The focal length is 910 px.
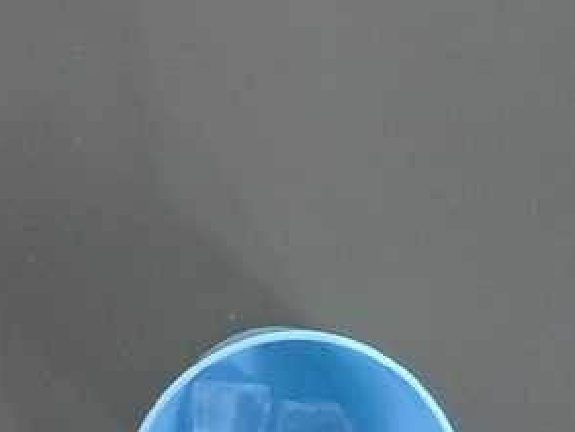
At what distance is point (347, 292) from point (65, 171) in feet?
0.320

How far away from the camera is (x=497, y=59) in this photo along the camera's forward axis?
11.70 inches

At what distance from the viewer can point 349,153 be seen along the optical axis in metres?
0.294

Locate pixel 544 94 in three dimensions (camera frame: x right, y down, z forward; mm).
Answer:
(85, -40, 298)

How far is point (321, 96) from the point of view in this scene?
293 mm

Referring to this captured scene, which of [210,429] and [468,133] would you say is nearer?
[210,429]

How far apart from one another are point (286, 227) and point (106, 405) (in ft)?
0.259

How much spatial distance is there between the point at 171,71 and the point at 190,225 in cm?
5.0

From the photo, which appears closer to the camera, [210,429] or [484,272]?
[210,429]

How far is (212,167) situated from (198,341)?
5.5 centimetres

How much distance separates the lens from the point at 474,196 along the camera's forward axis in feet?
0.975

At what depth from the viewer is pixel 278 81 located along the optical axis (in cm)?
29.2

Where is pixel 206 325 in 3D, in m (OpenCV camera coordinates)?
(-0.026, 0.035, 0.291)

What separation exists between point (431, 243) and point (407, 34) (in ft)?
0.225

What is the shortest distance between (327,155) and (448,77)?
47 millimetres

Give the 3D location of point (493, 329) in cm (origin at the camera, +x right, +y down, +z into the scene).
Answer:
(6.6, 3.6, 29.7)

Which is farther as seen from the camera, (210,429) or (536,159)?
(536,159)

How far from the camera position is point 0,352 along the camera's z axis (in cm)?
28.7

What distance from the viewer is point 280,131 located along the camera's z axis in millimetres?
292

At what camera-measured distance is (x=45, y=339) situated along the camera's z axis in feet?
0.943

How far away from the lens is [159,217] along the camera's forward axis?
0.951 feet
